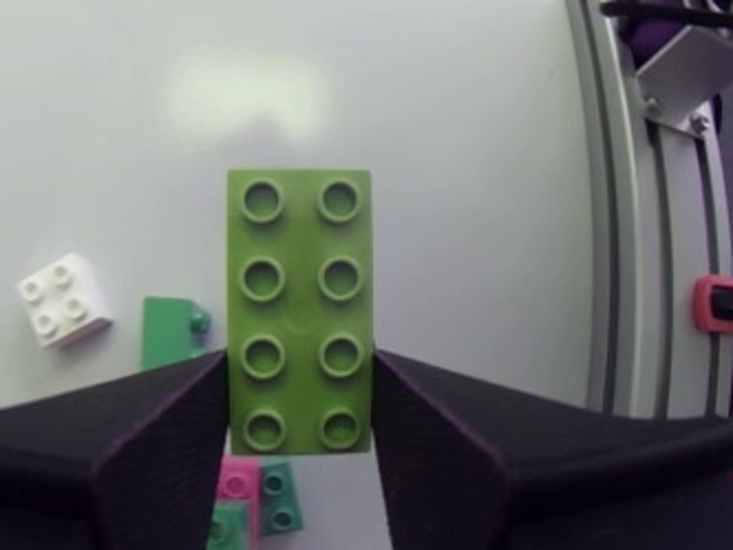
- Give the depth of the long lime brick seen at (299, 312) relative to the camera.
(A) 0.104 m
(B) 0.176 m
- (A)
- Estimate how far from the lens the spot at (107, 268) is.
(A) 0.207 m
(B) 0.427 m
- (A)
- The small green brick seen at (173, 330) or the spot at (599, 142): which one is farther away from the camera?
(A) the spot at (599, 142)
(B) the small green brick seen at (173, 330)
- (A)
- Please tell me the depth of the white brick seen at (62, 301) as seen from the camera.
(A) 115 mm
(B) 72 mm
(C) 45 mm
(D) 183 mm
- (D)
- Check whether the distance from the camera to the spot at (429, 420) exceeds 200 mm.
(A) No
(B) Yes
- (A)
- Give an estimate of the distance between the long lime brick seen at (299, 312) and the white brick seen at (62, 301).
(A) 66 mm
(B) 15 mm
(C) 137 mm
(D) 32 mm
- (C)
